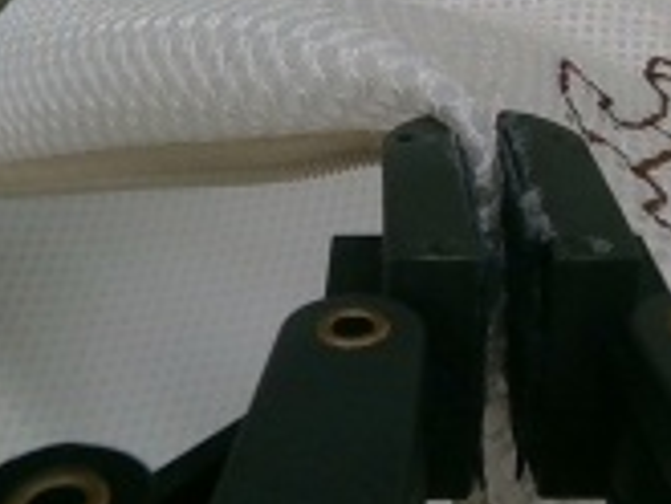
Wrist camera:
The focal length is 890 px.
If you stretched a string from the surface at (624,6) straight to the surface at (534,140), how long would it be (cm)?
14.9 cm
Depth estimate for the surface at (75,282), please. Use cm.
19.7 cm.
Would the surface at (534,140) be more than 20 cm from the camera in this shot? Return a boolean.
False
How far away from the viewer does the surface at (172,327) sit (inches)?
Its depth is about 7.9 in.
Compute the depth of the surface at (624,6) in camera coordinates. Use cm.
About 22.5 cm from the camera.
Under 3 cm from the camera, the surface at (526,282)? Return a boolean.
False
